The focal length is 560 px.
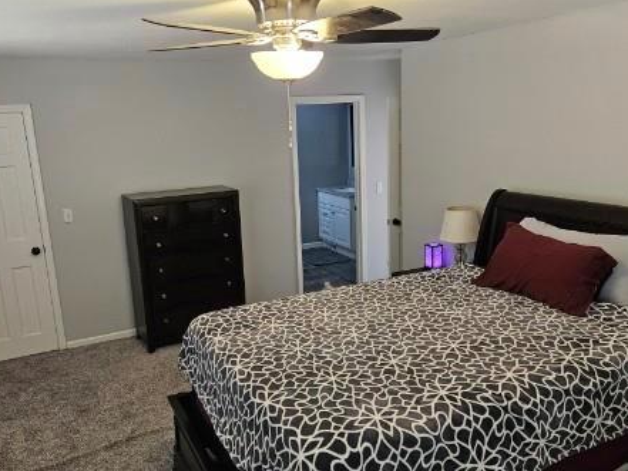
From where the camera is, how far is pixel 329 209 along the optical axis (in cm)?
727

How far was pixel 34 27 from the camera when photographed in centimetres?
275

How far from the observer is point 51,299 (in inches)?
174

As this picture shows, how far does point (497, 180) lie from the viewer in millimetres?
3753

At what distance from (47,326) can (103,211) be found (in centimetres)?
104

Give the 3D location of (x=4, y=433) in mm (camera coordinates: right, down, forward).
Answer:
(-1845, 1182, 3246)

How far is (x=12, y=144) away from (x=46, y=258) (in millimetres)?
903

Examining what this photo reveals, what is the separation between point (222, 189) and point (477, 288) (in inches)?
89.9

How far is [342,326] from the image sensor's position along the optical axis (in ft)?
8.49

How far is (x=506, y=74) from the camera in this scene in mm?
3558

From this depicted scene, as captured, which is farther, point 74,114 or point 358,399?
point 74,114

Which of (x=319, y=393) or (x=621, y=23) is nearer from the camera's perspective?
(x=319, y=393)

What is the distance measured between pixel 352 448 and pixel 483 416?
485mm

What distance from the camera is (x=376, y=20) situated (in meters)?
1.90

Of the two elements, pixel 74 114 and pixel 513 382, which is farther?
pixel 74 114

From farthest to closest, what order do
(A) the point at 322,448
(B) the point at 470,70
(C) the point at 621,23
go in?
1. (B) the point at 470,70
2. (C) the point at 621,23
3. (A) the point at 322,448

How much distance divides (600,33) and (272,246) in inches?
124

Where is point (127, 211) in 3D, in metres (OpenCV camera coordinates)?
(-1.49, -0.19, 4.40)

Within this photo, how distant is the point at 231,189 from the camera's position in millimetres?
4498

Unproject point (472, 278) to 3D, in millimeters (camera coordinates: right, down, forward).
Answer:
(924, 251, 3283)

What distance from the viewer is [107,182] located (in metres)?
4.45

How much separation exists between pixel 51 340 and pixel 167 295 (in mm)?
1056

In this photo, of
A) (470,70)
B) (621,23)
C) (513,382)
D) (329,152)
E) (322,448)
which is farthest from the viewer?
(329,152)
